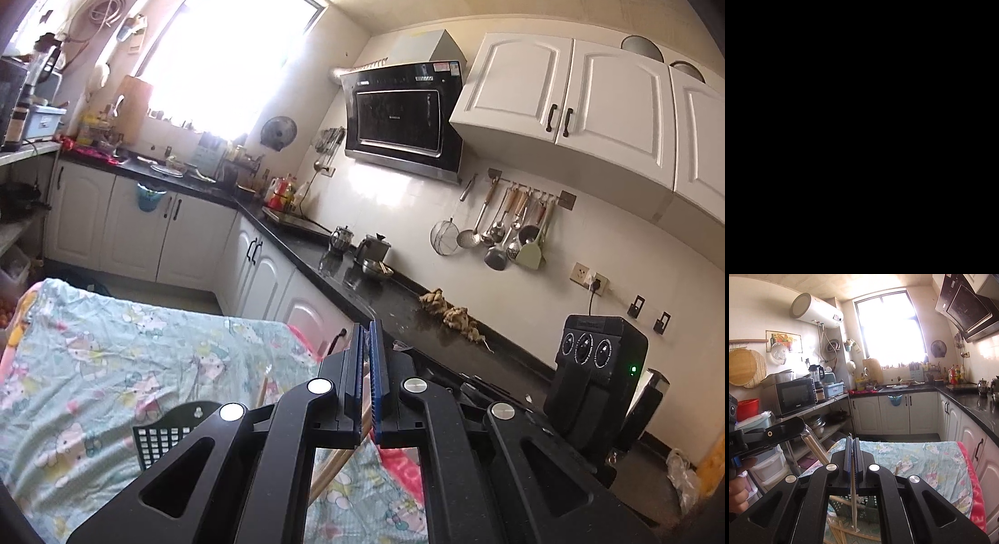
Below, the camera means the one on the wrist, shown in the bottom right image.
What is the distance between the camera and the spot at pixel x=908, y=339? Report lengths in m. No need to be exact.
Roughly 1.97 m.
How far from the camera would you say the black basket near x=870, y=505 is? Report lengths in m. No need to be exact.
Roughly 0.28 m.
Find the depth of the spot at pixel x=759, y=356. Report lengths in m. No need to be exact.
Roughly 0.91 m.
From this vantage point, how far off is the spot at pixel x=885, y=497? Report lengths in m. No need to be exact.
Roughly 0.05 m.
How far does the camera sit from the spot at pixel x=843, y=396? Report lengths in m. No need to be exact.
Roughly 1.76 m.
